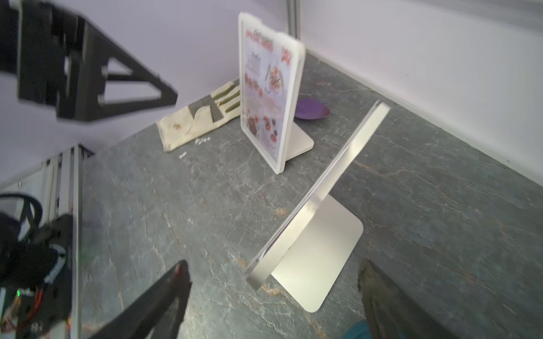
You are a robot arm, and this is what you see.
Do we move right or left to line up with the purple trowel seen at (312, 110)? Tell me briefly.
Hmm, right.
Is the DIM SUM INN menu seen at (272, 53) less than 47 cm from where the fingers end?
Yes.
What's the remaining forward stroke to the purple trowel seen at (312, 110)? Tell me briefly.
Something like 40.7 cm.
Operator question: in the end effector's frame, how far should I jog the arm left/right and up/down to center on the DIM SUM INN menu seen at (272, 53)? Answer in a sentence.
Move 0.3 cm left and 9.9 cm up.
